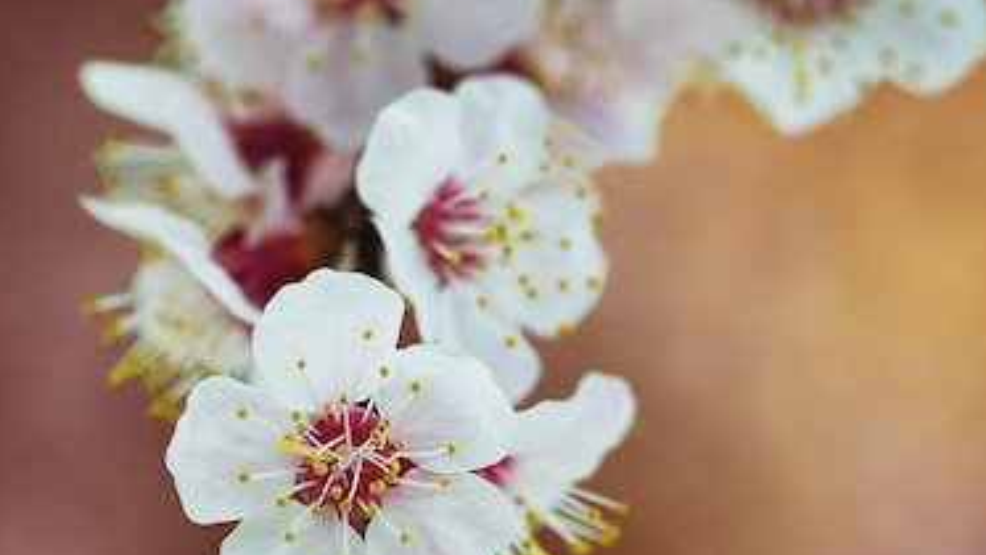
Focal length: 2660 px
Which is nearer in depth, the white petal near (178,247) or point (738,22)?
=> The white petal near (178,247)
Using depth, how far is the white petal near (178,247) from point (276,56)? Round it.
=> 1in
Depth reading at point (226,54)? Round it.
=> 7in
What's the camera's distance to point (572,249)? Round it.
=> 7in
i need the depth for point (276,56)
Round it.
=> 7in
